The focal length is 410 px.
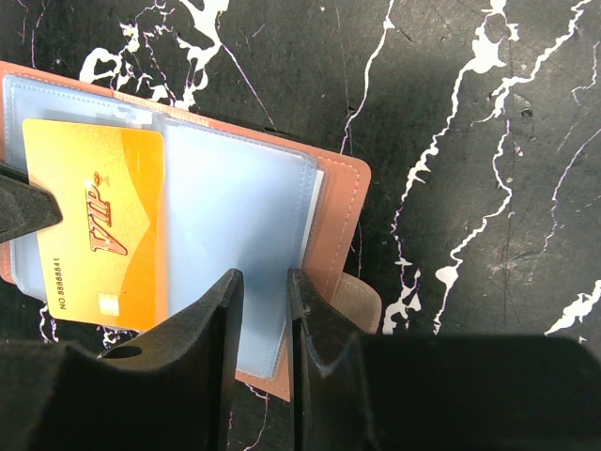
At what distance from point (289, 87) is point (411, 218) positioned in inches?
2.34

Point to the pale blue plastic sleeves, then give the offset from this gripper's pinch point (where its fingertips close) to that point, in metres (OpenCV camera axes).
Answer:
[237, 201], offset (-0.009, -0.028, -0.004)

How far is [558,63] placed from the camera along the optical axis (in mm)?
114

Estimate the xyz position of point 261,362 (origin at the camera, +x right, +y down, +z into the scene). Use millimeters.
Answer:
(-16, 56, 165)

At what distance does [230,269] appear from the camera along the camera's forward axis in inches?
5.58

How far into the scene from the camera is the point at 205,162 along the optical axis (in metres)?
0.143

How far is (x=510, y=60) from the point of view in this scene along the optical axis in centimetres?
11.7

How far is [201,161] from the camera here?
14.3cm

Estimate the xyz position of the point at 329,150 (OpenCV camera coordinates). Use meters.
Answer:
(0.009, -0.025, 0.138)

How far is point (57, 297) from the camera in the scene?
16.8 cm

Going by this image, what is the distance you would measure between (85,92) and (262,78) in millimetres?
69

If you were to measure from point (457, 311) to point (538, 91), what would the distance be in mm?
74

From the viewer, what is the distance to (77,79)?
156 mm

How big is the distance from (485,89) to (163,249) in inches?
4.85

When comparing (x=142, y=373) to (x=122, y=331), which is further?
(x=122, y=331)

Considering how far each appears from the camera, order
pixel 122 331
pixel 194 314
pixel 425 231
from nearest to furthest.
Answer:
pixel 194 314 < pixel 425 231 < pixel 122 331

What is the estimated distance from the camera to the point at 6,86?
6.13 inches

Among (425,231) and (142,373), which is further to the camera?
(425,231)
